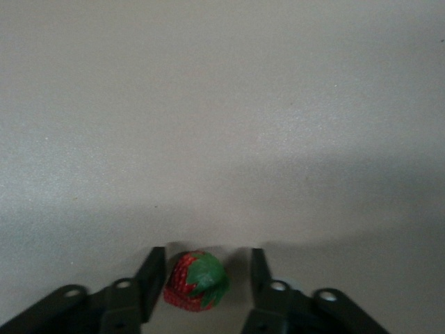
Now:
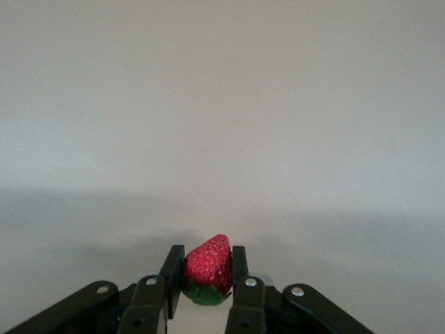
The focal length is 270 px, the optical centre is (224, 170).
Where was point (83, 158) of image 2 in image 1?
out of view
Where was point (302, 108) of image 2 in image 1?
out of view
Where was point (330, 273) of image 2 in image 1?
[261, 165]
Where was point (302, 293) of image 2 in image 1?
on the gripper
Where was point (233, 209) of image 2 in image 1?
[122, 117]
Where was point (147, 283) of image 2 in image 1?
on the gripper
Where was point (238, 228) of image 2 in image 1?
[133, 139]
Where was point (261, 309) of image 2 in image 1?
on the gripper
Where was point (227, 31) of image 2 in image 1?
out of view
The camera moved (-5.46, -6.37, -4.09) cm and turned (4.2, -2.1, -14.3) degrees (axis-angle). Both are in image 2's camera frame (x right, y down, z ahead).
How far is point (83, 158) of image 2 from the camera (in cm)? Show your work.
In image 1: out of view, so can't triangulate
Estimated depth ~ 20.7 cm
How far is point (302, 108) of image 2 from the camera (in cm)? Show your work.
In image 1: out of view, so can't triangulate
Estimated depth ~ 21.8 cm
